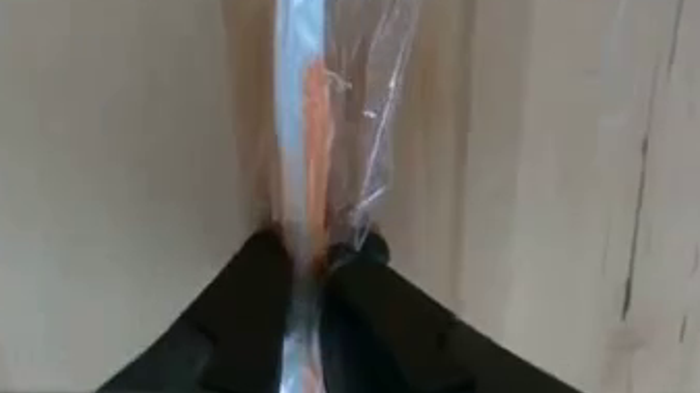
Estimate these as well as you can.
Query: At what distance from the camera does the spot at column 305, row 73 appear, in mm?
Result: The depth is 87 mm.
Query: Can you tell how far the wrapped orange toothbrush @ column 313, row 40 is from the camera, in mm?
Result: 85 mm.
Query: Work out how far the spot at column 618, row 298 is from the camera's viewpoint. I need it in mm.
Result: Roughly 124 mm.
